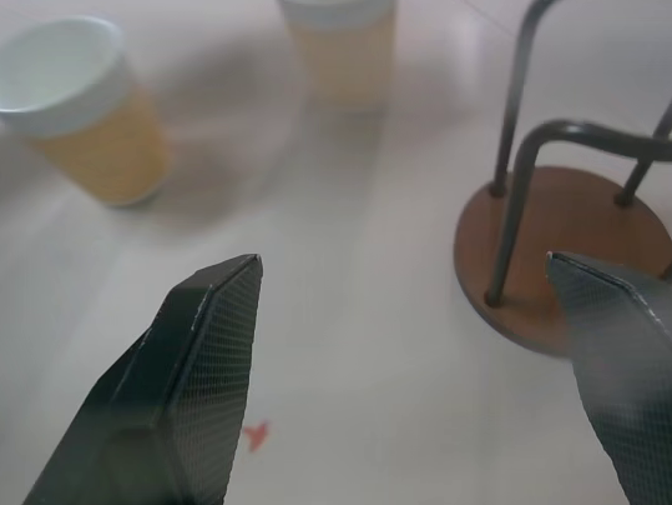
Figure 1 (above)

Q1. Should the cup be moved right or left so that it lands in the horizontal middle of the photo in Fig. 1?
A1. right

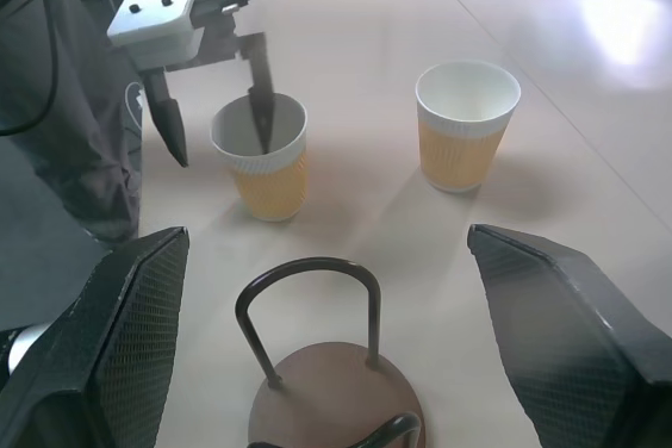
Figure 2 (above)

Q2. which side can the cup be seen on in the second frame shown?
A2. right

